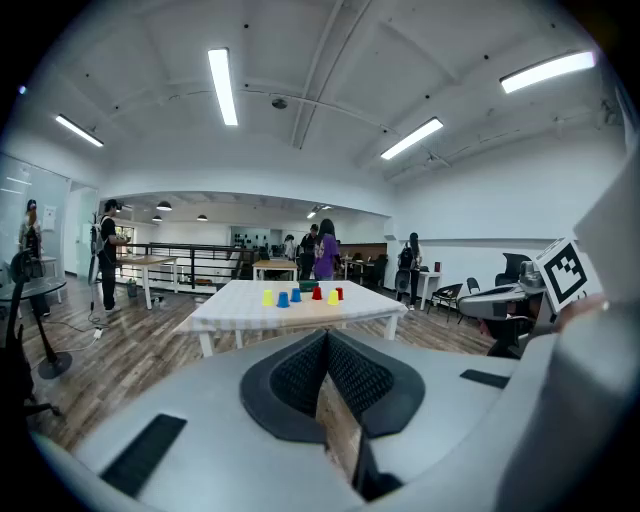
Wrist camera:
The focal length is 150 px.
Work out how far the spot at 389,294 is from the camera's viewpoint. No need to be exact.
349 centimeters

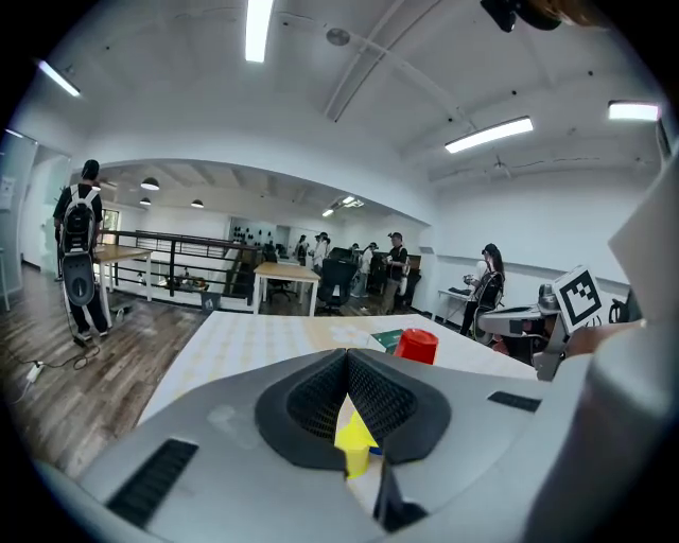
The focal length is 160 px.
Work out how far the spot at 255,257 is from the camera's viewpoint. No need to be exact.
211 centimeters

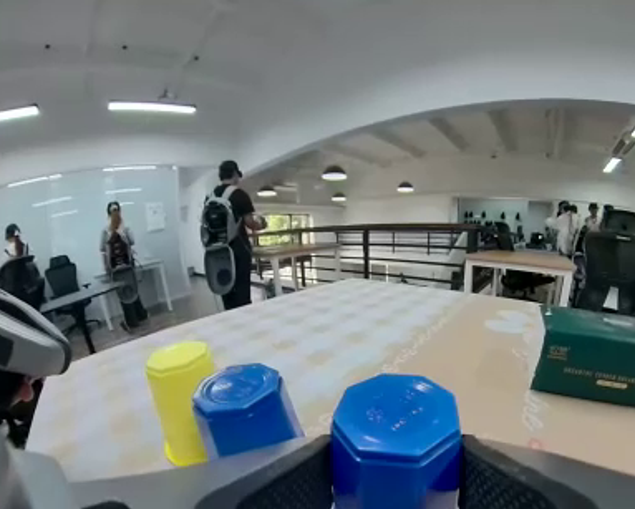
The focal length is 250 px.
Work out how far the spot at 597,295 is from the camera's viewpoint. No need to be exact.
97 centimeters

